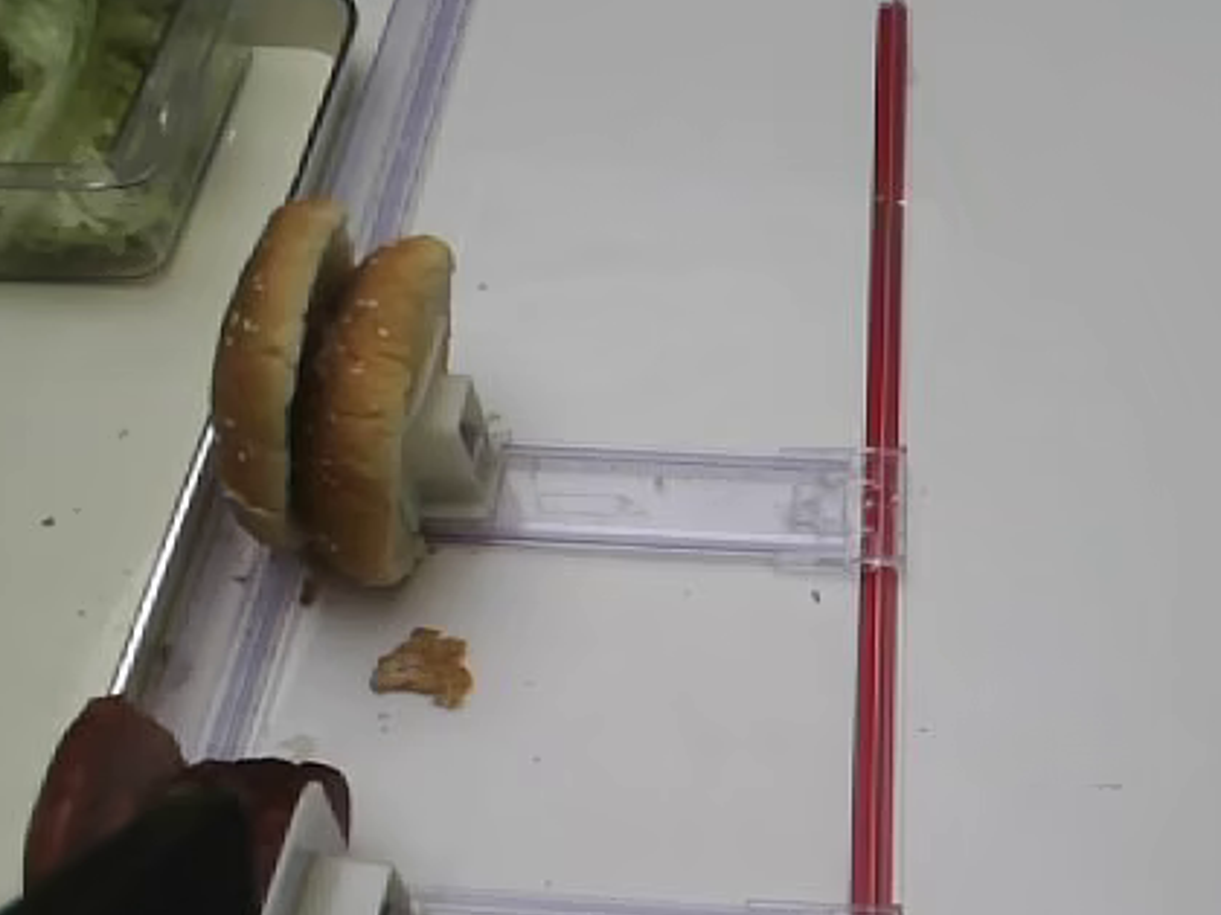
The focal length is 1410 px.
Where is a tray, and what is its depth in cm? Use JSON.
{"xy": [42, 408], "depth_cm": 42.3}
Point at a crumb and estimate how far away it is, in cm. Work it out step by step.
Location: (431, 663)
Edge pixels: (384, 656), (469, 674)
Apparent size = √((469 - 384)² + (674 - 656)²) = 87 px
True size ≈ 2.3 cm
Distance from the camera = focal length · true size / apparent size = 1410 · 2.3 / 87 = 37.3 cm
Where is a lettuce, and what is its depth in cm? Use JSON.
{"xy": [42, 76], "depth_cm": 45.0}
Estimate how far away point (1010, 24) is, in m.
0.52
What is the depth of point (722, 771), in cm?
35.6
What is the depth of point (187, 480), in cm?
37.9
